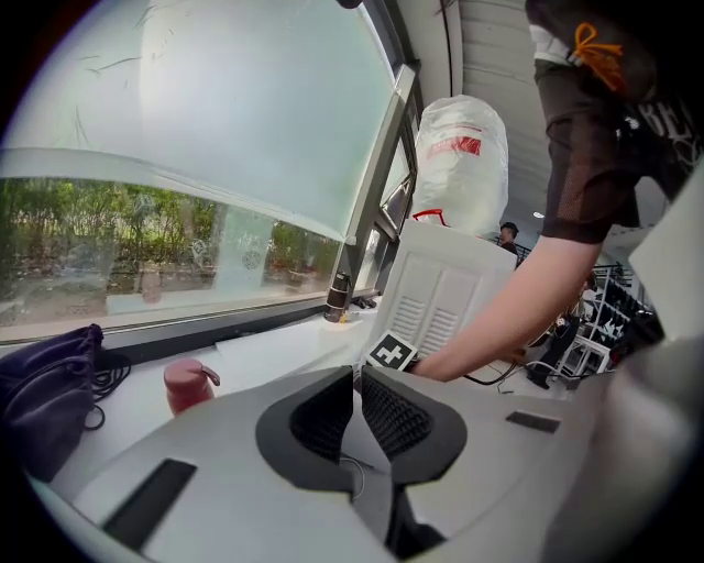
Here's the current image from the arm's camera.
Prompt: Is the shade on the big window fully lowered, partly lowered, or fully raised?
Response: It is partly lowered, leaving the bottom of the window uncovered.

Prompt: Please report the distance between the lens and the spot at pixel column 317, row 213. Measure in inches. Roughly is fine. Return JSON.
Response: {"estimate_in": 28}

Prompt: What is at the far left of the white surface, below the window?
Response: A dark purple fabric item, perhaps a bag

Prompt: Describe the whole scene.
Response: A gripper with dark, textured jaws is held over a white surface beside a large window, with green plants visible outside. A person's arm reaches in from the right near a white appliance with a clear plastic-looking container on top. More people and equipment can be seen in the background on the right.

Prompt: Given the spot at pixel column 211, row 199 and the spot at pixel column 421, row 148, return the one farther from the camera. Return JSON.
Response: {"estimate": "spot at pixel column 421, row 148"}

